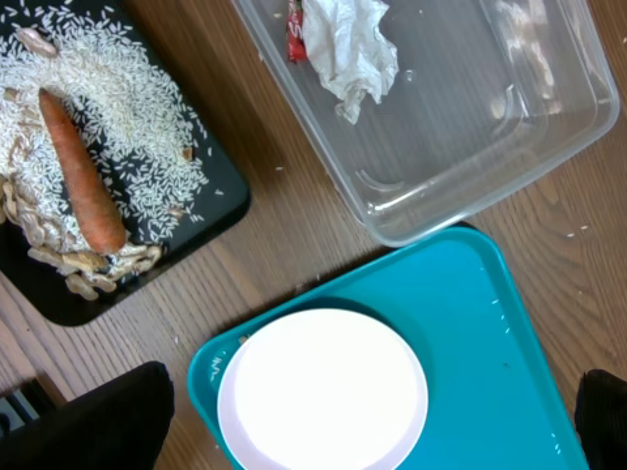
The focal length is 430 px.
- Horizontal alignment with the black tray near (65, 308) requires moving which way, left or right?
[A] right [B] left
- B
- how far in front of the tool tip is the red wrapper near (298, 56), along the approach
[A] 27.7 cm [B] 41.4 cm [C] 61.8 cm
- A
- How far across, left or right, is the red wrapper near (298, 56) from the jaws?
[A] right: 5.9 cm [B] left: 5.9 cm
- B
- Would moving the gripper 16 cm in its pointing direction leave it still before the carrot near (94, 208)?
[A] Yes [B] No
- A
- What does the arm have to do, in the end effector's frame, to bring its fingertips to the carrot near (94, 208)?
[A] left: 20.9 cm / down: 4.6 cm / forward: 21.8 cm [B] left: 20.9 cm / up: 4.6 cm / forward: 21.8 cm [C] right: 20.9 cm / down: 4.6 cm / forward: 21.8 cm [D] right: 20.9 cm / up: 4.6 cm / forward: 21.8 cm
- A
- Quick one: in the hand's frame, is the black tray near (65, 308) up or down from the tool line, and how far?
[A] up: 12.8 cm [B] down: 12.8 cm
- B
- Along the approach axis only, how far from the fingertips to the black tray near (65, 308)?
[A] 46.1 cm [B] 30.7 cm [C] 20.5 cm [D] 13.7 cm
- C
